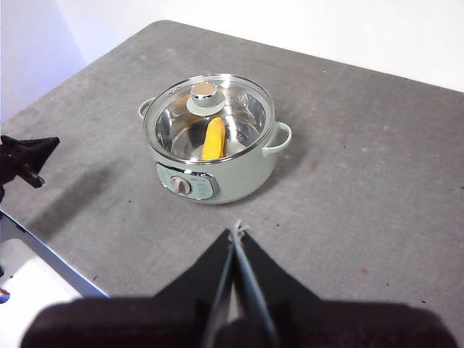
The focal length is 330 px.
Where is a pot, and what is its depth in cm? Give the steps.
Location: (176, 116)
Opposite edges: (198, 76), (239, 198)
Span in the image = sqrt((239 - 198)**2 + (198 - 76)**2) = 129 px
Actual span ~ 25.2 cm
Depth = focal length * actual span / span in the image = 330 * 25.2 / 129 = 64.5 cm
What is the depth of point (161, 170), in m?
0.570
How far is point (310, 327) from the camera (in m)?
0.053
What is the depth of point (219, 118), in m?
0.663
